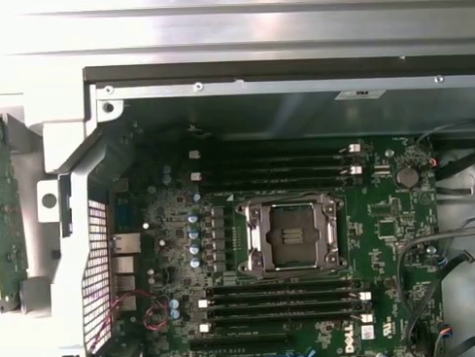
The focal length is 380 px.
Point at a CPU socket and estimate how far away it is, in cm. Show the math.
Location: (291, 229)
Edges: (248, 238), (336, 233)
Apparent size = sqrt((336 - 248)**2 + (238 - 233)**2) = 88 px
Physical size ~ 8.3 cm
Depth = focal length * physical size / apparent size = 380 * 8.3 / 88 = 35.8 cm
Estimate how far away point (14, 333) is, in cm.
36.7
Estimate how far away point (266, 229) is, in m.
0.351
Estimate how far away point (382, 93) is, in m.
0.252
